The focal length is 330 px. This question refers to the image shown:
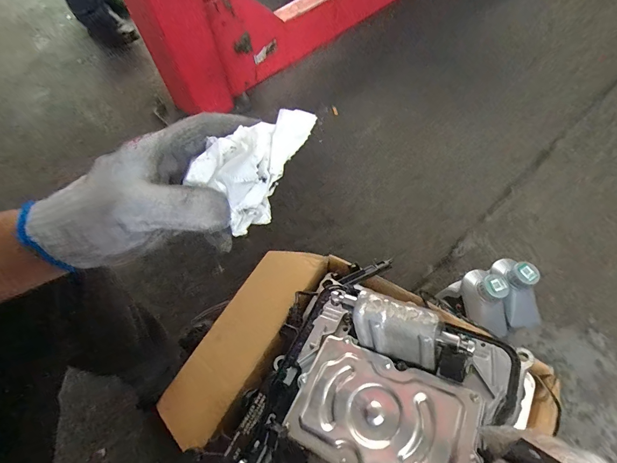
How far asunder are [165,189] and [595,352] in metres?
0.887

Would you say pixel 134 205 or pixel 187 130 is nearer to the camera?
pixel 134 205

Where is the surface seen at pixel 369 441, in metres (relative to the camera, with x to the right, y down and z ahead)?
(0.044, 0.152, 0.240)

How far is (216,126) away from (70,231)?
4.31 inches

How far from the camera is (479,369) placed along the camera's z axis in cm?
26.2

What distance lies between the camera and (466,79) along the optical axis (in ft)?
3.880

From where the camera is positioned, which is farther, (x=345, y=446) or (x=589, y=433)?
(x=589, y=433)

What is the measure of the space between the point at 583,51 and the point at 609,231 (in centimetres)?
80.3

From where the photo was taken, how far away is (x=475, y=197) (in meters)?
0.871

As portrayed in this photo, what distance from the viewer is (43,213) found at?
20.4 centimetres

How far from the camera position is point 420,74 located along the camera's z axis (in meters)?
1.181

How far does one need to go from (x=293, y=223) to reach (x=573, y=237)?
2.255 ft

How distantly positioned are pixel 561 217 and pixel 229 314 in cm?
85.0

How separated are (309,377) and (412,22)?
1395 mm

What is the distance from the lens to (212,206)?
196 mm

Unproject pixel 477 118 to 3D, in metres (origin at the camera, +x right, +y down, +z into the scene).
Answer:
(0.543, -0.363, 1.066)

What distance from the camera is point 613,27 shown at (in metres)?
1.295

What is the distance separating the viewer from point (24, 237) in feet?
0.678

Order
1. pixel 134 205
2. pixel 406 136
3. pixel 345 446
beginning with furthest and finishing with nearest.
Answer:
1. pixel 406 136
2. pixel 345 446
3. pixel 134 205

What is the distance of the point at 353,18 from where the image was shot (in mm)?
1333

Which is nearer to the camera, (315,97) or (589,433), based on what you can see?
(589,433)

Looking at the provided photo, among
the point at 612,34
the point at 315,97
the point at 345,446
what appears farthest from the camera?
the point at 612,34

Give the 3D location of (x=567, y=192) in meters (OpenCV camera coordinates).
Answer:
(0.694, -0.105, 0.887)
